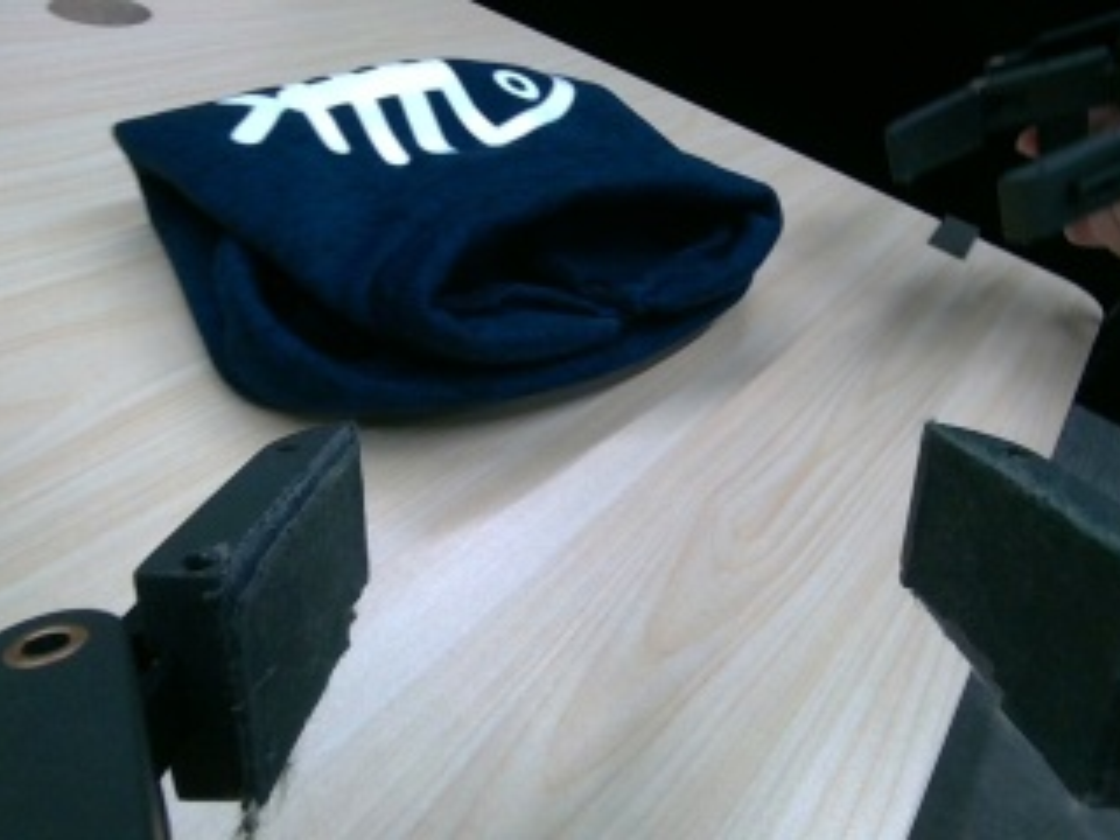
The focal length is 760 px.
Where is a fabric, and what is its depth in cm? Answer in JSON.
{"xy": [449, 239], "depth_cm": 20.8}
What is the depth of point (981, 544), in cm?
8.1
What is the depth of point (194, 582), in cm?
6.2
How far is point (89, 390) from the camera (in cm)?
21.9
